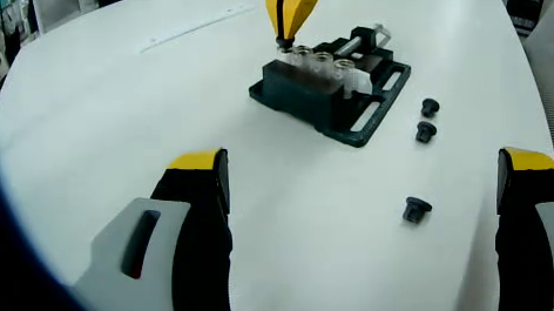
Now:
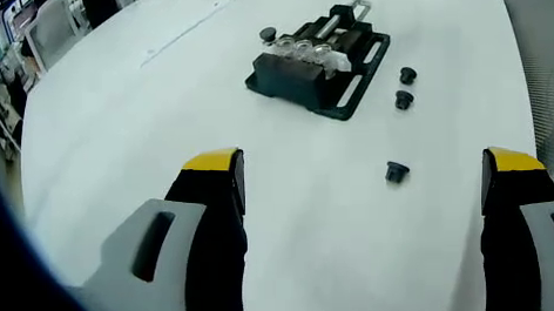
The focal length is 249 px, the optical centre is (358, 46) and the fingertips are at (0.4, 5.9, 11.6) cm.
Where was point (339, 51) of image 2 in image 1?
[361, 69]
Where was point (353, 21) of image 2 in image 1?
[374, 47]
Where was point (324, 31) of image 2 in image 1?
[344, 50]
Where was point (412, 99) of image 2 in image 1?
[435, 132]
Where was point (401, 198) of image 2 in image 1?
[420, 238]
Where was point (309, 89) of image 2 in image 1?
[323, 105]
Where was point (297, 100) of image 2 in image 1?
[306, 117]
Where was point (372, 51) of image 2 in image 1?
[392, 79]
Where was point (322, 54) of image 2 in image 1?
[342, 69]
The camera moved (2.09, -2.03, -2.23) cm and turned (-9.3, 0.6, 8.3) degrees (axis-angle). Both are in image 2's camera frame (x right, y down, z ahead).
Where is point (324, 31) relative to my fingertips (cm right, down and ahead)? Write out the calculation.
Match in image 1: (344, 50)
Lens distortion: small
With the camera's turn undone = (344, 50) rotated by (9.3, -0.6, -8.3) degrees = (339, 12)
Parallax in y = 12 - 31 = -19 px
Pixels from centre = 12 - 46 = -34 px
Depth = (focal length · move down - pixels from centre · move ahead) / parallax = (249 · (-2.03) - (-34) · (-2.23)) / (-19) = (-505.47 - 75.82) / (-19) = -581.29 / (-19) = 30.6 cm
Right of the camera = (x - centre x) · depth / focal length = (324 - 358) · 30.6 / 249 = -4.2 cm
Down from the camera = (y - centre y) · depth / focal length = (31 - 46) · 30.6 / 249 = -1.8 cm
Offset = (right, down, depth) - fingertips = (-4.2, -1.8, 30.6) - (0.4, 5.9, 11.6) = (-4.6, -7.7, 19.0) cm
Is that point where the fingertips would close? no
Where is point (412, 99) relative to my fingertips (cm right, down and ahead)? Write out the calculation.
Match in image 1: (435, 132)
Lens distortion: too large to triangulate
Estimated depth ≈ 23.5 cm
Right of the camera ≈ 5.3 cm
Down from the camera ≈ 5.2 cm
Offset = (right, down, depth) - fingertips = (5.3, 5.2, 23.5) - (0.4, 5.9, 11.6) = (4.9, -0.7, 11.9) cm
Is that point where the fingertips would close? no
